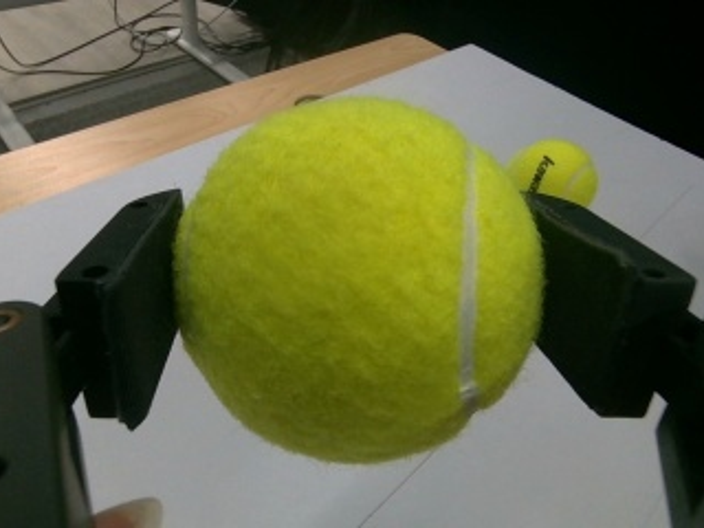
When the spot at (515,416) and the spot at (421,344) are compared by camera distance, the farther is the spot at (515,416).
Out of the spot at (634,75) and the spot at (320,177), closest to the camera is the spot at (320,177).
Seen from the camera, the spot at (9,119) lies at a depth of 138 cm.
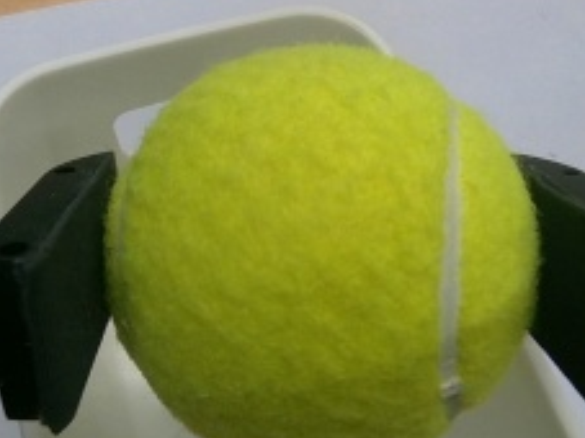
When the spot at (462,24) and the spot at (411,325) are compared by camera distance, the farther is the spot at (462,24).
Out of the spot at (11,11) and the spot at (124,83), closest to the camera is the spot at (124,83).
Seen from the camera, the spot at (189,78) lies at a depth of 15 cm.
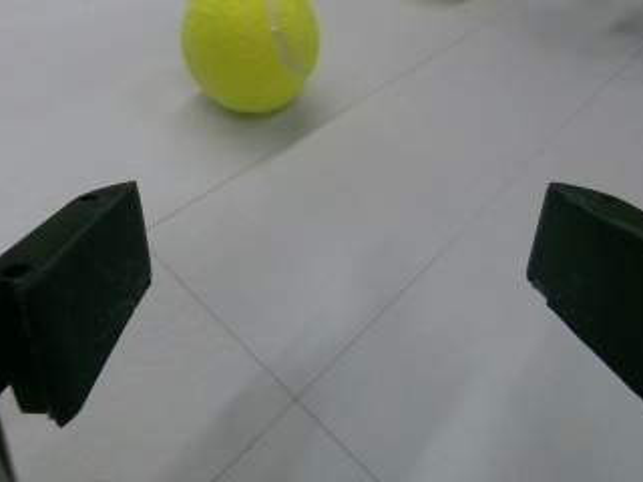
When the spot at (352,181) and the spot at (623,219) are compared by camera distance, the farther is the spot at (352,181).
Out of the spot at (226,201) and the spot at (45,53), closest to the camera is the spot at (226,201).
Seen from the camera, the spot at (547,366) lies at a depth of 15 cm.
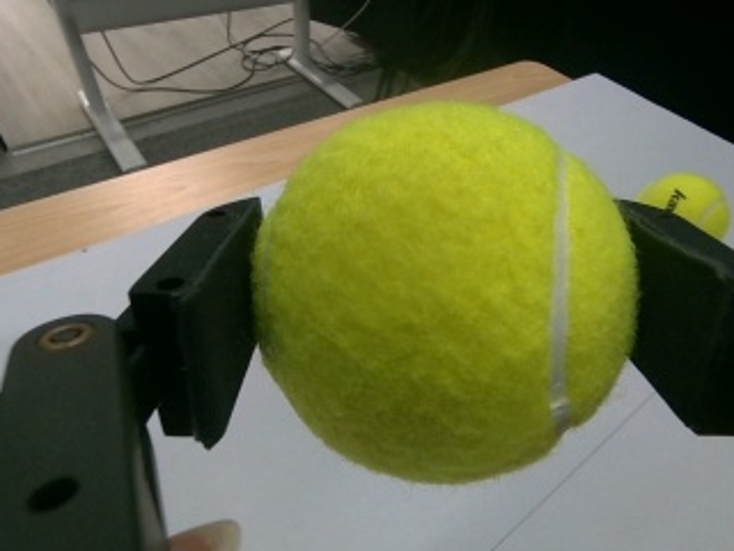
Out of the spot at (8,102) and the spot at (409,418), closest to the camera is the spot at (409,418).
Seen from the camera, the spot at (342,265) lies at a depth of 8 cm.
